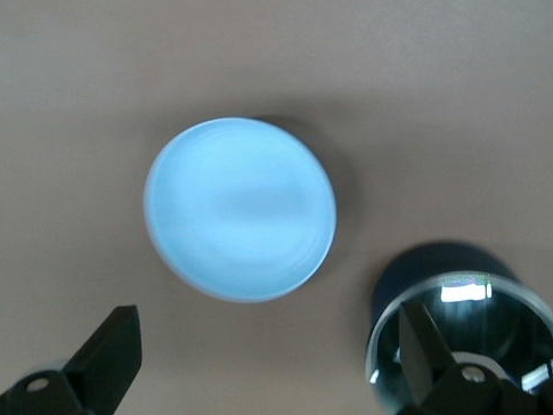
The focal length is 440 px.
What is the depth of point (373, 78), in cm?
43.6
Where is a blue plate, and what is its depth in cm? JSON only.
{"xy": [242, 209], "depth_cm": 47.6}
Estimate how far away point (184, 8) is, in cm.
45.0
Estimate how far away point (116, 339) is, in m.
0.130
